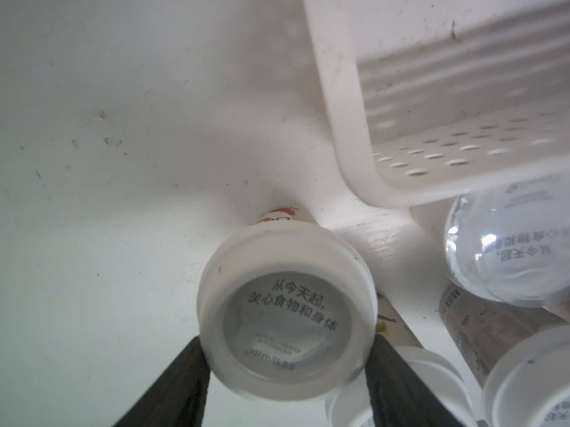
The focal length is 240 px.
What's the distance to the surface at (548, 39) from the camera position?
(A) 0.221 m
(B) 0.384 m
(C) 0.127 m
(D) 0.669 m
C
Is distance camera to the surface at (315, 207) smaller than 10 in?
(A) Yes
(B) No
A
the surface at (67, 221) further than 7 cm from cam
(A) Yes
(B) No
A
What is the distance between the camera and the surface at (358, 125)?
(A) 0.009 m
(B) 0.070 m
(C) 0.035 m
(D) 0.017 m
B
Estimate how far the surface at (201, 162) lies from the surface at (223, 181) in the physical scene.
0.018 m
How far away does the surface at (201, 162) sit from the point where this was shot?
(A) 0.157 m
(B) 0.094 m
A
